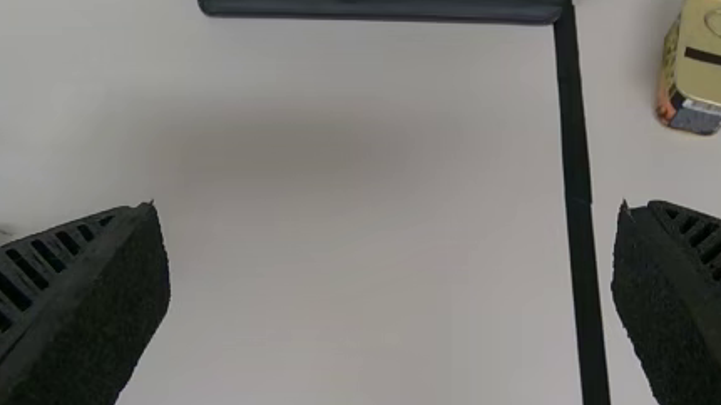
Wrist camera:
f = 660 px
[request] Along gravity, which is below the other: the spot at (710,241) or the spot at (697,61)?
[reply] the spot at (697,61)
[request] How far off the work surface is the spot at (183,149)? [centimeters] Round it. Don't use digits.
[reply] zero centimetres
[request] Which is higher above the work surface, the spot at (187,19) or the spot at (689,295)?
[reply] the spot at (689,295)
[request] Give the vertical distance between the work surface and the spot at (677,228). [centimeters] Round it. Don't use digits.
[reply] thirty-four centimetres
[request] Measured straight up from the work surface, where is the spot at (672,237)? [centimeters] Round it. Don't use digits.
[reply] thirty-four centimetres
